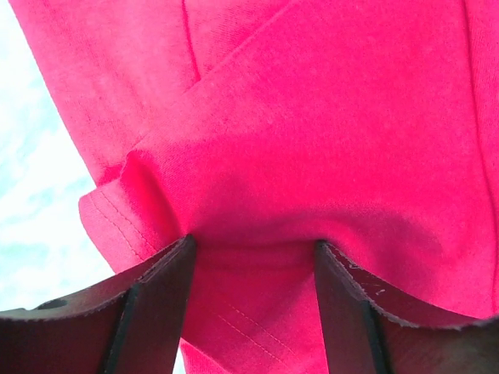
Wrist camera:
The axial distance from the jaws to the red cloth at column 264, row 127 is 0.9 inches.
With respect to the gripper tips, the lateral displacement of the red cloth at column 264, row 127 is 0.2 inches right.
